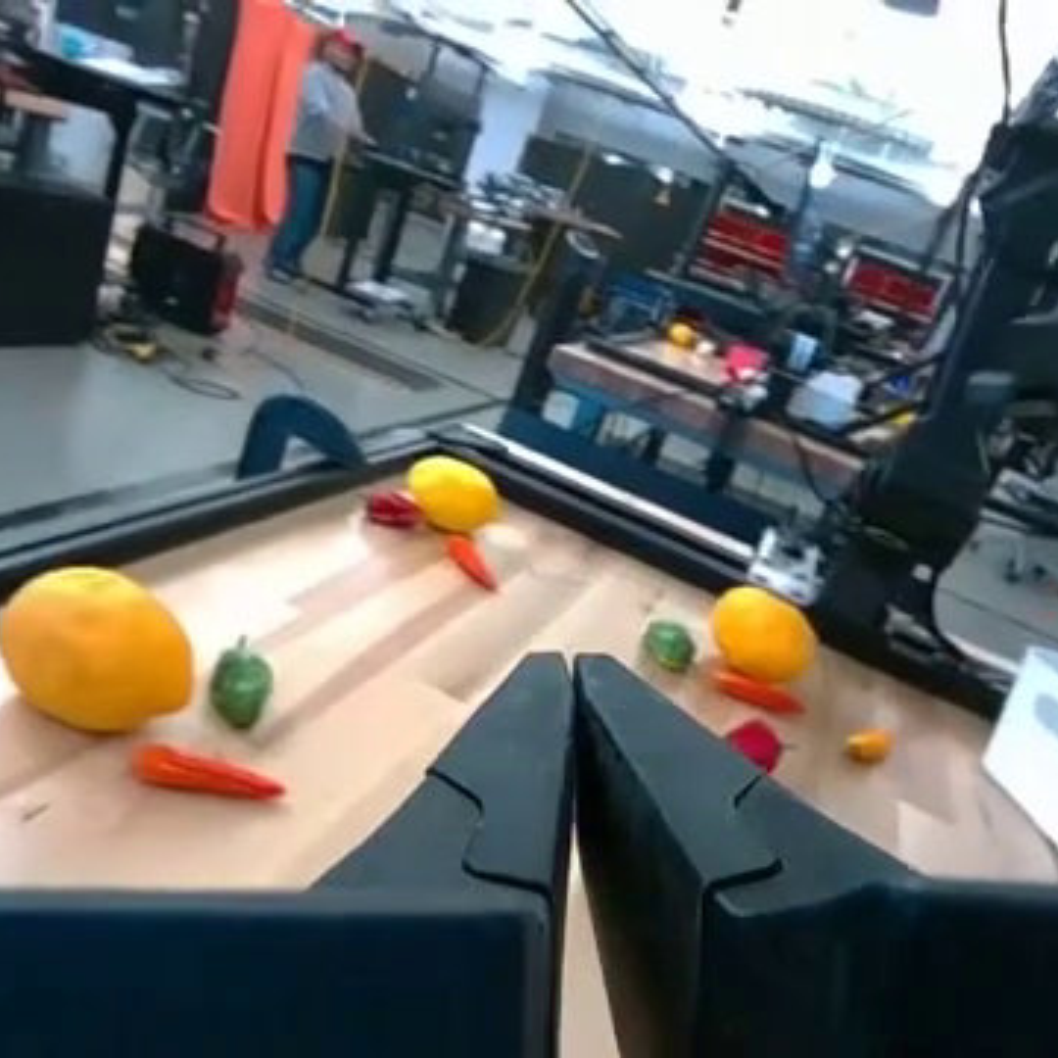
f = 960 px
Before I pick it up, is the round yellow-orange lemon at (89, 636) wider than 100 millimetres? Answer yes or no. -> no
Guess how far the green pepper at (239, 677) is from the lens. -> Estimated at 397 millimetres.
